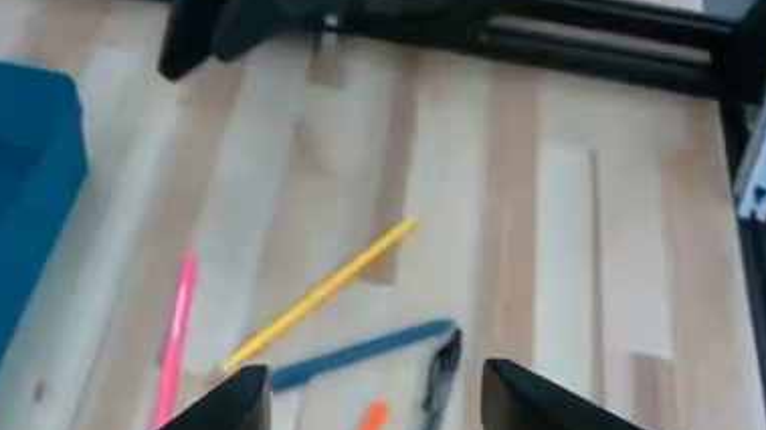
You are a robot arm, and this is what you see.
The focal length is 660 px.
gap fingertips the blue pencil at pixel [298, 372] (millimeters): 274
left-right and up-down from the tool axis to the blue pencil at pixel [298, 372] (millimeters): 19 left, then 127 down
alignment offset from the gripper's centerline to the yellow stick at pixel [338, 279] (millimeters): 5 right, then 86 down
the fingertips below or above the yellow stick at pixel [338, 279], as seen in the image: below
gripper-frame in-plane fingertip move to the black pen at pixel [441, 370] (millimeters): 66 right, then 129 down
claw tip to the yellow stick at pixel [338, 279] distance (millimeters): 301
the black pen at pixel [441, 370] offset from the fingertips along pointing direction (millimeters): 249
